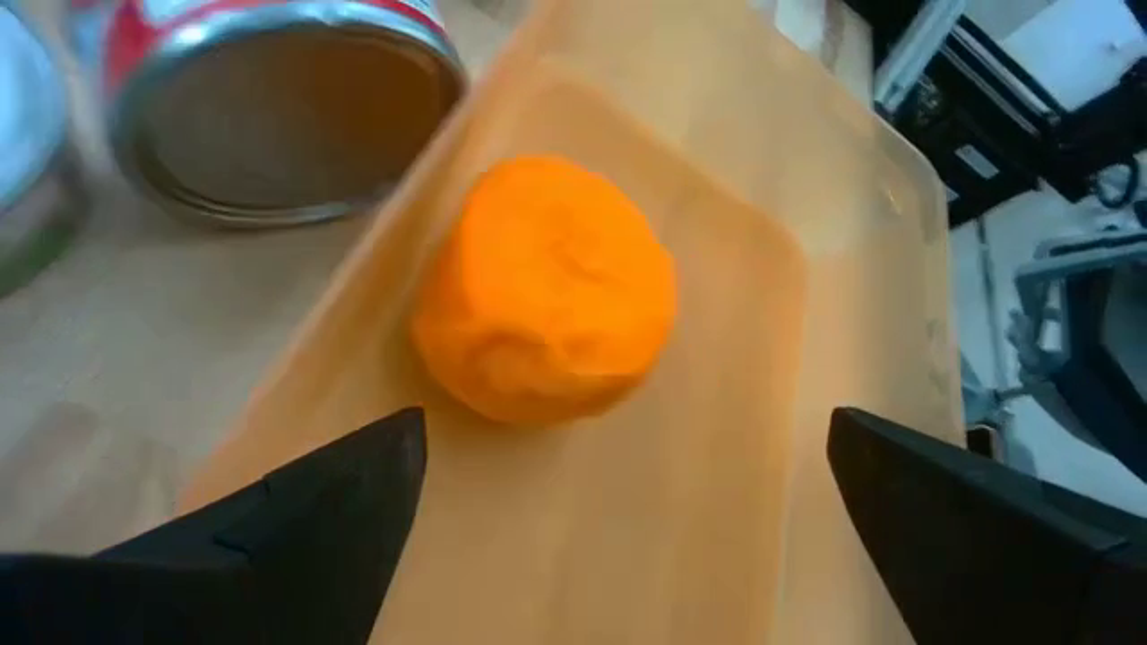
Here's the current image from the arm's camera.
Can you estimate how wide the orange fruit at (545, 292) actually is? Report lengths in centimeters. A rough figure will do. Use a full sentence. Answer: The real width of the orange fruit at (545, 292) is roughly 6cm.
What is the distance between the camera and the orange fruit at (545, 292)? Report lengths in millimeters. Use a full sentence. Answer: Relative to the camera, the orange fruit at (545, 292) sits at a depth of 143mm.
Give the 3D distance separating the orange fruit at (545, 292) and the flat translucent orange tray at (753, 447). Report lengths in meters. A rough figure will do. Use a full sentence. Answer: The straight-line distance between the orange fruit at (545, 292) and the flat translucent orange tray at (753, 447) is 0.13m.
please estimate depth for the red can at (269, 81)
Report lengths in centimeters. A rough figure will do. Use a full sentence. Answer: The estimated depth of the red can at (269, 81) from the camera is 12cm.
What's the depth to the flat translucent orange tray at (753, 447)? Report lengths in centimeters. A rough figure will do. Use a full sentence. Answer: The z-distance from the camera to the flat translucent orange tray at (753, 447) is 23cm.
